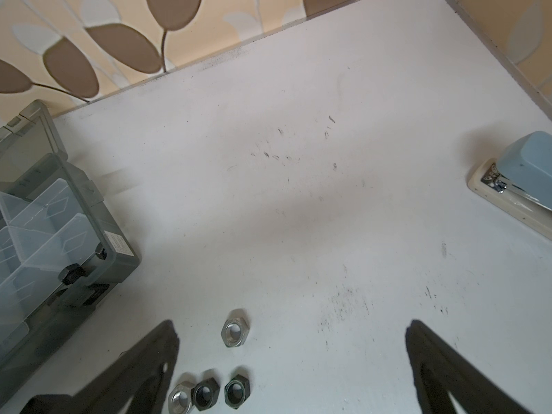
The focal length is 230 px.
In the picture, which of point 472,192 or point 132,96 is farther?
point 132,96

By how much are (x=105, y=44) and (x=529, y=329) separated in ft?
2.095

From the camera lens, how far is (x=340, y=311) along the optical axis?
23.0cm

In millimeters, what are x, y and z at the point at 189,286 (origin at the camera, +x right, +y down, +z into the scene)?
(-99, 85, 276)

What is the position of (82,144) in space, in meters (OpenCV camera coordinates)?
(-0.322, -0.098, 0.406)

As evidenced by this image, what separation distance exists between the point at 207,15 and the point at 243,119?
7.43 inches

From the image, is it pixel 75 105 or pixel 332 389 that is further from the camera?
pixel 75 105

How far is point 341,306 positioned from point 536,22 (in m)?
0.430

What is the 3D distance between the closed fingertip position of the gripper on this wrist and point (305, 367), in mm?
158

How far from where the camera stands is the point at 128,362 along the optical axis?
7.6 cm

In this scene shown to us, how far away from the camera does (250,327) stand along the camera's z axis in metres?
0.245

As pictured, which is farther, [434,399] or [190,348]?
[190,348]

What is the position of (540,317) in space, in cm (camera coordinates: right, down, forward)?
(23.2, 9.0, 19.0)

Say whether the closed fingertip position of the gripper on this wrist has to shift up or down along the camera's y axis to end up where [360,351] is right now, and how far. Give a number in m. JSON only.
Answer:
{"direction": "down", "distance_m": 0.077}

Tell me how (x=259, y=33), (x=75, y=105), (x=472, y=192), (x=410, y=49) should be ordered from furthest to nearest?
(x=75, y=105) → (x=259, y=33) → (x=410, y=49) → (x=472, y=192)

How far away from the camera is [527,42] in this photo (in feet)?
0.978

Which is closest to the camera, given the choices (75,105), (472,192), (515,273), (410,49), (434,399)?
(434,399)

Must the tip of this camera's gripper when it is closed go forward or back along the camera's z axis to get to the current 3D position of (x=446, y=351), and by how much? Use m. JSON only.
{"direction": "back", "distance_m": 0.021}

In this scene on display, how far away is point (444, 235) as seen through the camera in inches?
9.02

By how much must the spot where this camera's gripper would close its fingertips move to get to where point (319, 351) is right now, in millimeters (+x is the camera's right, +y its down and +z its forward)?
(36, 81, 127)

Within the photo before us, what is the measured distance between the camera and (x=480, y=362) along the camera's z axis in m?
0.190

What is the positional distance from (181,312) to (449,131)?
1.207 feet

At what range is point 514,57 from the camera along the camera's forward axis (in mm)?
321

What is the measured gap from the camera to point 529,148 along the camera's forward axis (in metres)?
0.176

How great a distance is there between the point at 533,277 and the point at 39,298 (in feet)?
1.760

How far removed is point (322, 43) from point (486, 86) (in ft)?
0.764

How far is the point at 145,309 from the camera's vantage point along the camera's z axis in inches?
11.00
